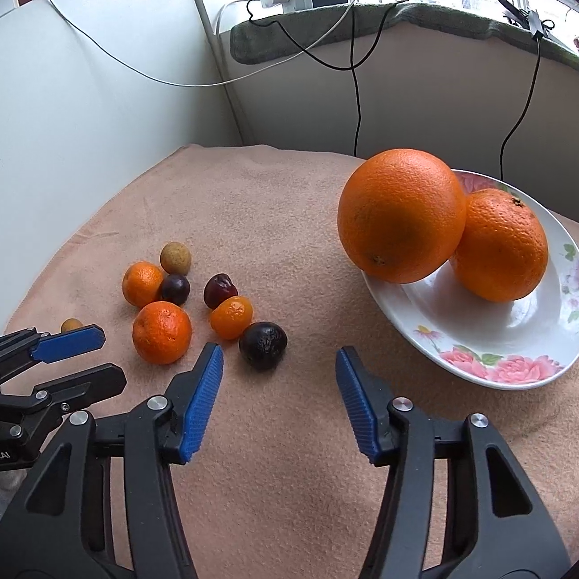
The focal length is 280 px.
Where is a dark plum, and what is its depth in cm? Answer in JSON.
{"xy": [262, 345], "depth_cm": 14.4}
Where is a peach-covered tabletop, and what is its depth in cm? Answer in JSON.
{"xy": [275, 214], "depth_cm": 23.9}
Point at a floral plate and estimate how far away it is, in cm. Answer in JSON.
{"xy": [497, 351], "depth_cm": 10.8}
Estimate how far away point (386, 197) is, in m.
0.10
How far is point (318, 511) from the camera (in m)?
0.10
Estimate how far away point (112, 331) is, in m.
0.20
